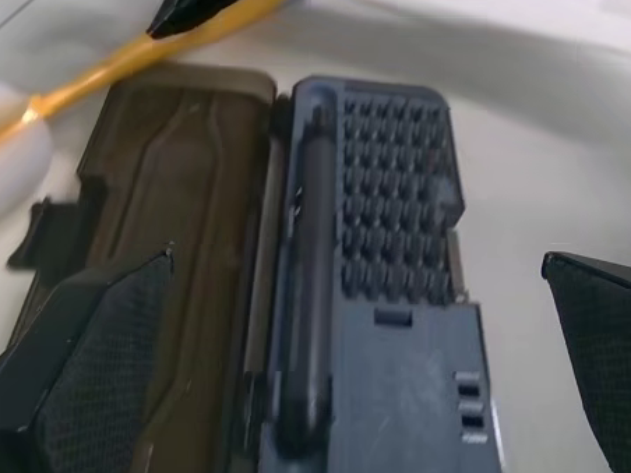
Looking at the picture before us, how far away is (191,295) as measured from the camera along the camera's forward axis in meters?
0.21

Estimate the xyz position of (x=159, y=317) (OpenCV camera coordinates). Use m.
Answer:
(-0.027, 0.014, 0.095)

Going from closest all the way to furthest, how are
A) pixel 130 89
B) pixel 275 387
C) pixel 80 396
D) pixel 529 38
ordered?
pixel 80 396
pixel 275 387
pixel 130 89
pixel 529 38

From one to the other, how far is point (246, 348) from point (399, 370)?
0.184 ft

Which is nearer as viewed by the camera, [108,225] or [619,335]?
[619,335]

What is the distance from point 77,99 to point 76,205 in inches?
2.71

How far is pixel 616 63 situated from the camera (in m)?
0.34

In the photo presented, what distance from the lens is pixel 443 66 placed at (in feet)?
1.04

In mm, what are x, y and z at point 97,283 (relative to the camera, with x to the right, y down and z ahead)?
(-31, 7, 77)

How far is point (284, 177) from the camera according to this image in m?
0.24

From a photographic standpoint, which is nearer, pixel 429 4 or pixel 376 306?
pixel 376 306

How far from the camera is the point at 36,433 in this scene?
0.06 meters

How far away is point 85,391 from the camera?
6.7 centimetres

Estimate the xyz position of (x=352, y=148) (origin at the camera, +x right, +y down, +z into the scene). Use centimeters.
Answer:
(1.7, -4.1, 25.7)

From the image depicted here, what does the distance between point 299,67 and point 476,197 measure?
0.12m

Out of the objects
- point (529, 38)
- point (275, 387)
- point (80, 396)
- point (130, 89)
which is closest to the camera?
point (80, 396)

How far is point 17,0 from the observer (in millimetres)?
323

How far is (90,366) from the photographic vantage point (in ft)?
0.22

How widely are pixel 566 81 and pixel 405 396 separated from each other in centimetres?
22.9

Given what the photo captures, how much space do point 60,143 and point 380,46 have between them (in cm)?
18.5

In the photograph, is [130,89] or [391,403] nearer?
[391,403]

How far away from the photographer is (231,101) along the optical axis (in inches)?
10.70

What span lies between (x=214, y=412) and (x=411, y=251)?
3.92 inches
